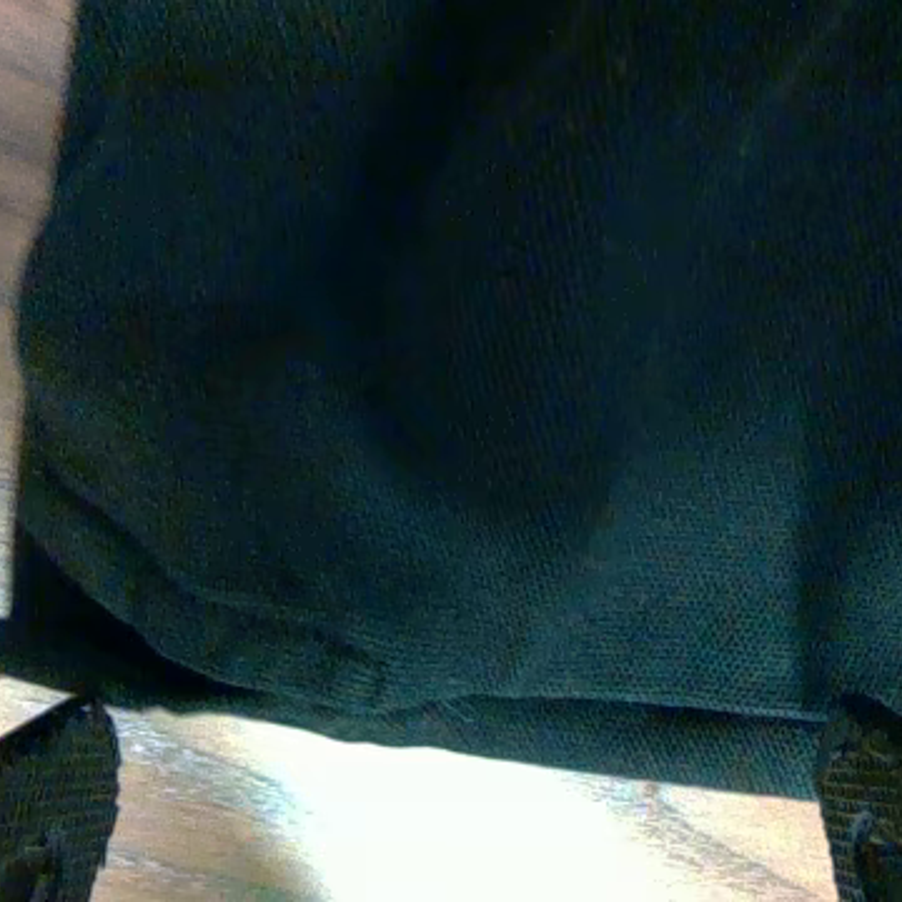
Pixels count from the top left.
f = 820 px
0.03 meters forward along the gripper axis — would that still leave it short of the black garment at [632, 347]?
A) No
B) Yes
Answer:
A
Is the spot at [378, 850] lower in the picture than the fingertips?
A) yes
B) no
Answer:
A
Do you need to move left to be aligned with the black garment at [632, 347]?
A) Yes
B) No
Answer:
B
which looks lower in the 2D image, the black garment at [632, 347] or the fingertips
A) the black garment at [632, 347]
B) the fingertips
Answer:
B
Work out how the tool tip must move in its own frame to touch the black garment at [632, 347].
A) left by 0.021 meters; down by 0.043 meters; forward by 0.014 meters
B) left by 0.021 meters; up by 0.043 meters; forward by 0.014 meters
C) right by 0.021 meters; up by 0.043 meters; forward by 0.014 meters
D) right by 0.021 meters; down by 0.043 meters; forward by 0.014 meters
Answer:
C
